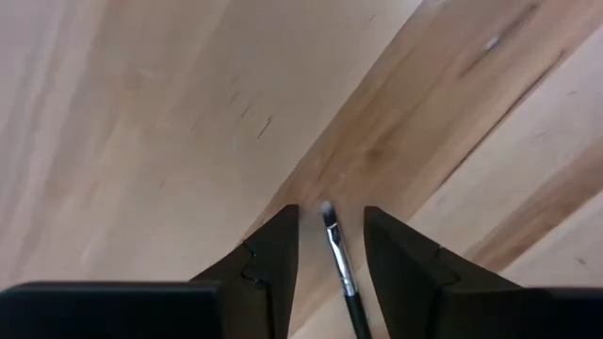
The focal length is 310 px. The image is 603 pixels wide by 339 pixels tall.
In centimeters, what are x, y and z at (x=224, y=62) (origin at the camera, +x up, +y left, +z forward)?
(3.4, 2.5, 9.5)

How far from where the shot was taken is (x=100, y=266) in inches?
5.00

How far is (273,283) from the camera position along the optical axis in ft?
0.213

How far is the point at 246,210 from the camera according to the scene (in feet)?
0.377

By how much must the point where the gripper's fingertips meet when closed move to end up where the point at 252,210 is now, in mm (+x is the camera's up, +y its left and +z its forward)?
(5, 29, 5)

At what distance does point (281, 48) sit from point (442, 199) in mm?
77

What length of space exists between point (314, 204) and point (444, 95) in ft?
0.188

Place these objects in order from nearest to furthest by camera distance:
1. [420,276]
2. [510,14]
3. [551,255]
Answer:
[420,276]
[510,14]
[551,255]

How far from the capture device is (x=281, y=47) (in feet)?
0.306

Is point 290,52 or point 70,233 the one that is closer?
point 290,52

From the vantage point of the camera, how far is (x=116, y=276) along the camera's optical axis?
0.129 m

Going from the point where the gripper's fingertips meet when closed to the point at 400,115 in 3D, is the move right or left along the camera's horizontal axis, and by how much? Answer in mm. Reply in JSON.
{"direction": "right", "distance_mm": 22}

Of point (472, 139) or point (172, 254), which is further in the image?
point (172, 254)

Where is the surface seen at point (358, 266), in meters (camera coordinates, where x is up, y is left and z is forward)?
(-0.038, -0.022, 0.123)

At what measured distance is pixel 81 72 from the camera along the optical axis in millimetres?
98

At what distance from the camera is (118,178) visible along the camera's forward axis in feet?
0.366

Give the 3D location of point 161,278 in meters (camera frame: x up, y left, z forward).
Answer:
(-0.045, 0.060, 0.128)

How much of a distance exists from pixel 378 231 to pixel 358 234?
3.1 cm

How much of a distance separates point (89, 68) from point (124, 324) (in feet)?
0.307

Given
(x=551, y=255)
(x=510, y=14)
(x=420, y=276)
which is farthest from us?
(x=551, y=255)

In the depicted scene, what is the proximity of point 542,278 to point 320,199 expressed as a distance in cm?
9.8

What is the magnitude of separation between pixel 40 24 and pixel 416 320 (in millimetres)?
134

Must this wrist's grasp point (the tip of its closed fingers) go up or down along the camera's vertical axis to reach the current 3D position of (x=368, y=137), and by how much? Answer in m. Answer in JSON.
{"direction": "up", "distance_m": 0.031}

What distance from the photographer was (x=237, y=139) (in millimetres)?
105

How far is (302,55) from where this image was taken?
0.094 metres

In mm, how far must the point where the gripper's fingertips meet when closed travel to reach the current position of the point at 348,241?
14
